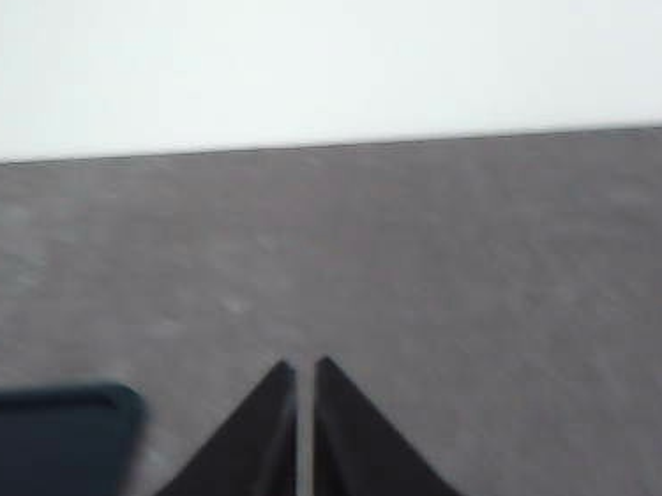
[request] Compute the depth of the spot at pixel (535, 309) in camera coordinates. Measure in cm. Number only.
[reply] 49.3
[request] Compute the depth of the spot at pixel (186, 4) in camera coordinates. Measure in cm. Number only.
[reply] 67.3
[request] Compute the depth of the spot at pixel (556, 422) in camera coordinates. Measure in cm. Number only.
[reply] 40.6
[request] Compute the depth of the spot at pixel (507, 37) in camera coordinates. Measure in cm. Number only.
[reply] 69.8
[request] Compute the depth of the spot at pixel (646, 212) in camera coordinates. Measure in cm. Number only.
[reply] 59.7
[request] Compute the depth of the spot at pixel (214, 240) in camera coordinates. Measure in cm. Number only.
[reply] 58.3
